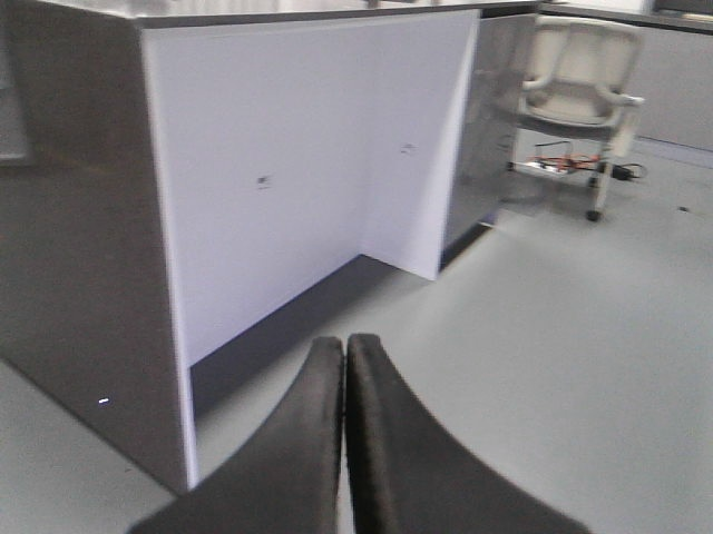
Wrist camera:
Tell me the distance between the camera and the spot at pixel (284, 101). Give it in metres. Around 1.47 m.
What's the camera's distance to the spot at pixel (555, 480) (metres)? The camera is 1.22 m from the spot at pixel (555, 480).
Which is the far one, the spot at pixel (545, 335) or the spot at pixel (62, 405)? The spot at pixel (545, 335) sits farther back.
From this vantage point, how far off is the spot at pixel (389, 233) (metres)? Approximately 2.00 m.
